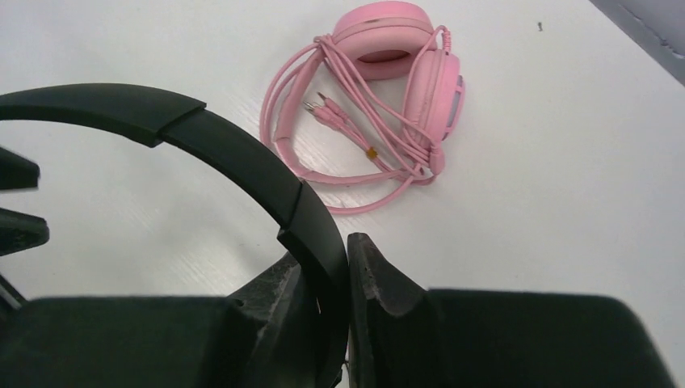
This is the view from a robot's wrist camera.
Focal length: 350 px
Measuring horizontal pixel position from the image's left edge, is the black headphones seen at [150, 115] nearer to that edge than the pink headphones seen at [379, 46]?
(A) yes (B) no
(A) yes
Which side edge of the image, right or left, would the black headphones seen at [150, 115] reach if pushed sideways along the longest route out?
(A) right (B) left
(A) right
